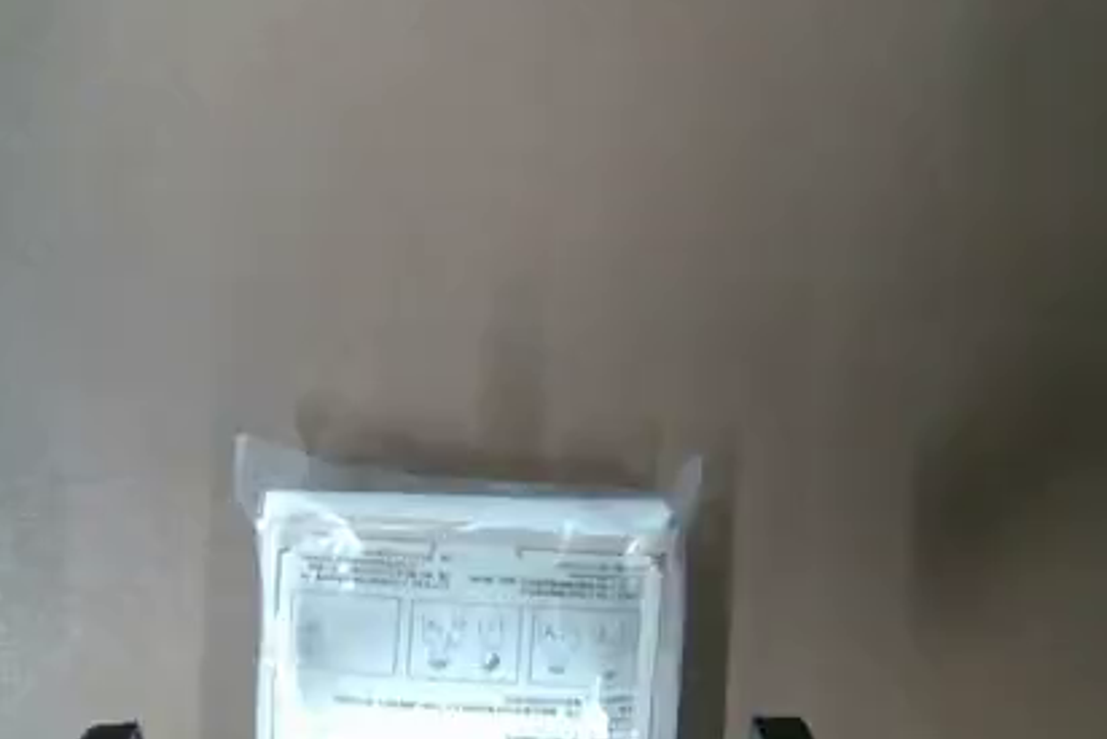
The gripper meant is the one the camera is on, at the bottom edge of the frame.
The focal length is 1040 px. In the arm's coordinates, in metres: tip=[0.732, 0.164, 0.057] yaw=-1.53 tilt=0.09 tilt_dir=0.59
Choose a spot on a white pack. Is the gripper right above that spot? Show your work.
White pack: pixel (471, 643)
Where the gripper would land: (473, 670)
Error right in the picture ≈ -0.001 m
Error up in the picture ≈ 0.004 m
Picture right, in the arm's axes = (cos(yaw), sin(yaw)) = (cos(-1.53), sin(-1.53)) = (0.041, -0.999)
Picture up, in the arm's axes = (-sin(yaw), cos(yaw)) = (0.999, 0.041)
Move = error right * picture right + error up * picture up = -0.001 * (0.041, -0.999) + 0.004 * (0.999, 0.041) = (0.004, 0.001) m
New position = tip + move = (0.732, 0.164) + (0.004, 0.001) = (0.736, 0.165) m
Length of the move = sqrt(0.004^2 + 0.001^2) = 0.004 m
Lined up (within 0.02 m)? 0.004 < 0.02, so yes
